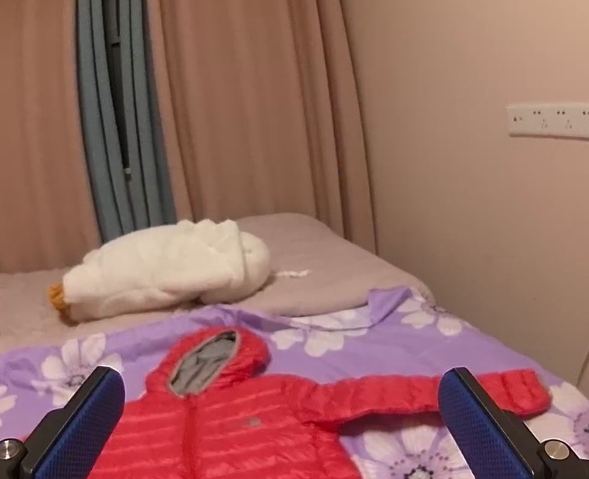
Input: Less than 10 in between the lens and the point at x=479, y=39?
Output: No.
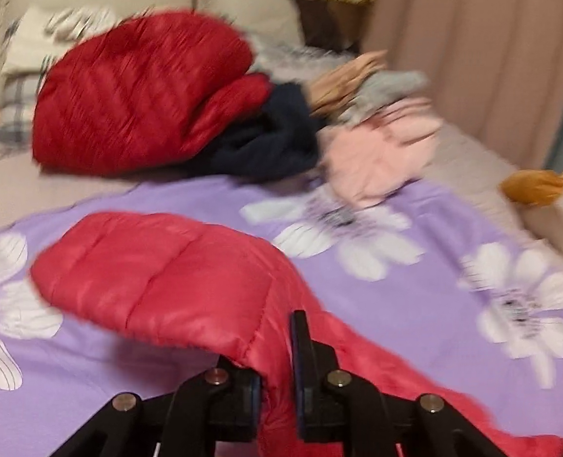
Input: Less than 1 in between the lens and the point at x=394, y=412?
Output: No.
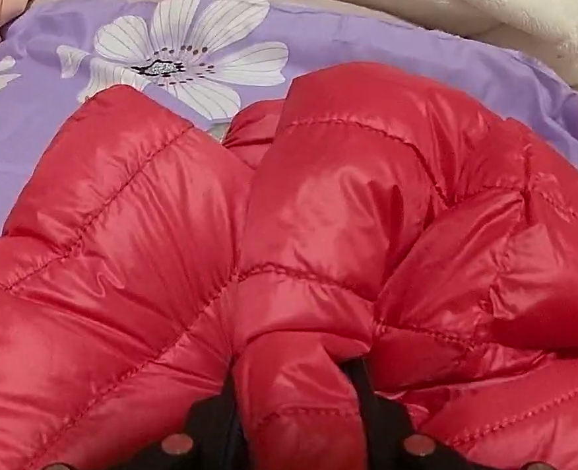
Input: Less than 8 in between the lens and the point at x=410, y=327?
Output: Yes.
